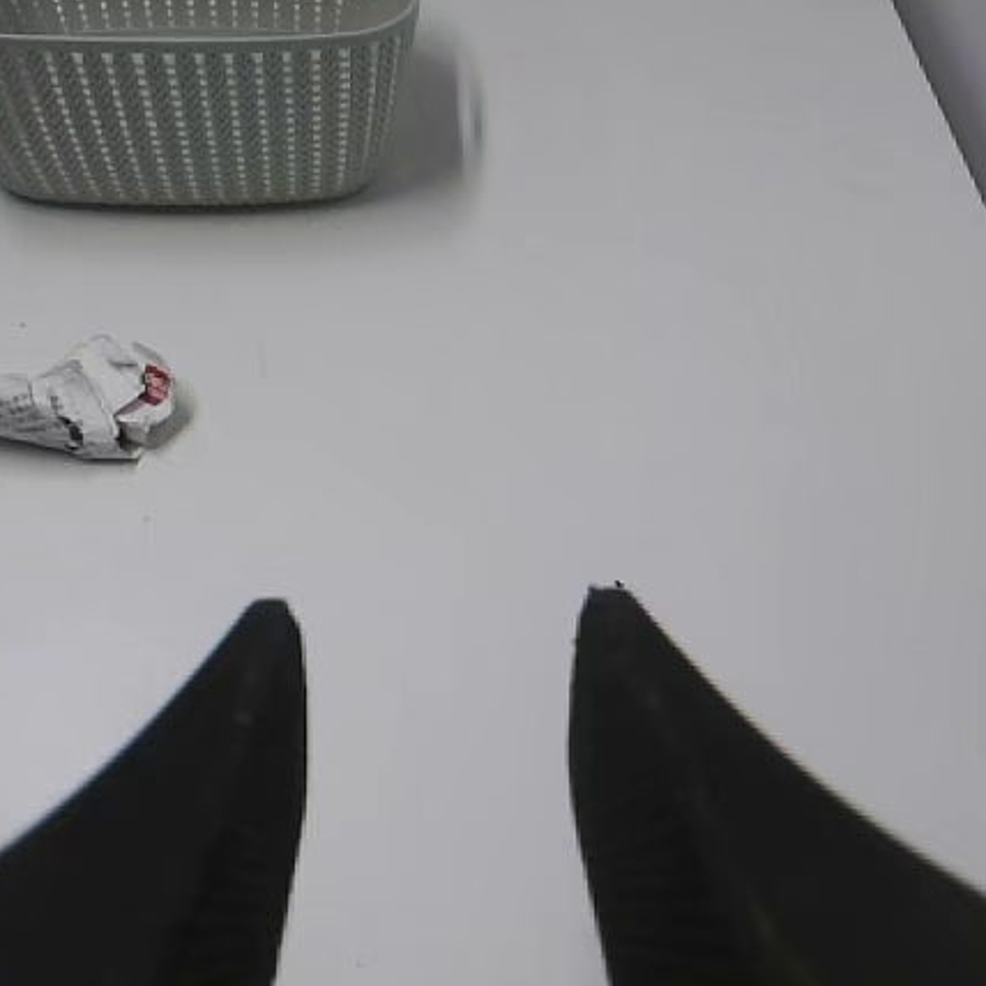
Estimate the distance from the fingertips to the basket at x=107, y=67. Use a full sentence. Measured at the fingertips, my distance to the basket at x=107, y=67 is 37 centimeters.
